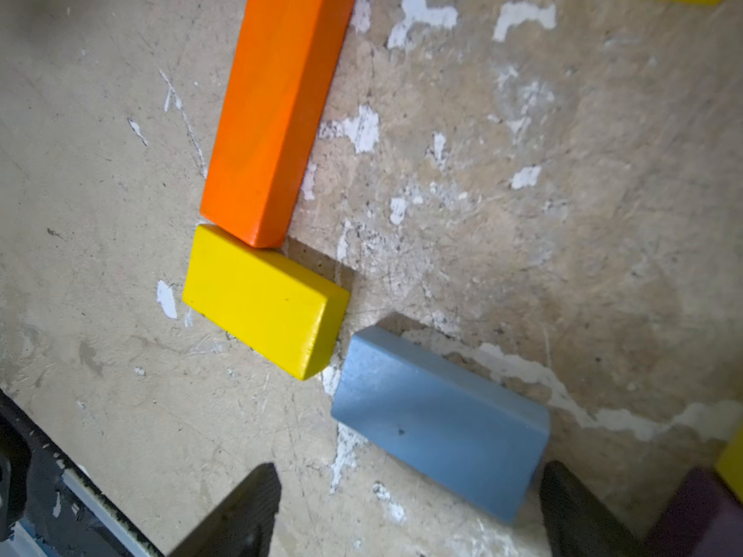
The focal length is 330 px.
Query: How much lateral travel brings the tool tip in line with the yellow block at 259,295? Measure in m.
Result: Around 0.050 meters to the left.
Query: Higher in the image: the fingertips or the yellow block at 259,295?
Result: The yellow block at 259,295 is higher in the image.
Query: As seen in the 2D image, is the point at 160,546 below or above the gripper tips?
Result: In the 2D image, the point at 160,546 is below the gripper tips.
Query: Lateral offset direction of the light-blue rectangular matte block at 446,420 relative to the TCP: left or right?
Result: Should be right.
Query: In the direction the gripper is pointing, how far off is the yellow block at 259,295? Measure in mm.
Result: I'd say 37 millimeters.
